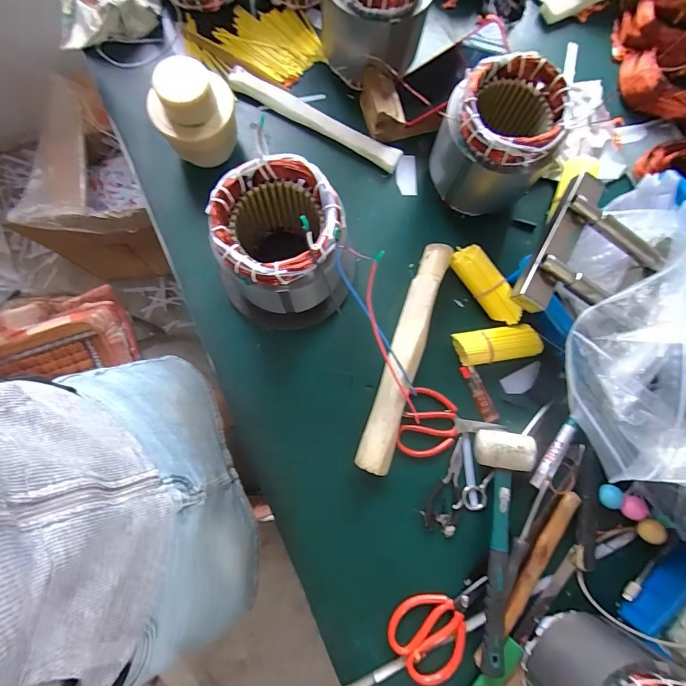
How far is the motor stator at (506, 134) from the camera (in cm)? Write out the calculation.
Edge pixels: (498, 55), (498, 211)
True size ≈ 22.2 cm
Size in the image = 211 − 55 = 156 px
Focal length ≈ 390 px
Depth = focal length × true size ÷ size in the image = 390 × 22.2 ÷ 156 = 55.5 cm
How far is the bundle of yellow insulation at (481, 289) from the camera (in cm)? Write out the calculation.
Edge pixels: (458, 248), (516, 323)
True size ≈ 14.2 cm
Size in the image = √((516 − 458)² + (323 − 248)²) = 95 px
Depth = focal length × true size ÷ size in the image = 390 × 14.2 ÷ 95 = 58.3 cm
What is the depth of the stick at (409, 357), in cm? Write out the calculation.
Edge pixels: (437, 243), (368, 472)
True size ≈ 34.1 cm
Size in the image = √((437 − 368)² + (472 − 243)²) = 239 px
Depth = focal length × true size ÷ size in the image = 390 × 34.1 ÷ 239 = 55.6 cm
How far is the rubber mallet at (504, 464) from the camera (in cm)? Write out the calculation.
Edge pixels: (501, 430), (501, 676)
True size ≈ 32.1 cm
Size in the image = 676 − 430 = 246 px
Depth = focal length × true size ÷ size in the image = 390 × 32.1 ÷ 246 = 50.9 cm
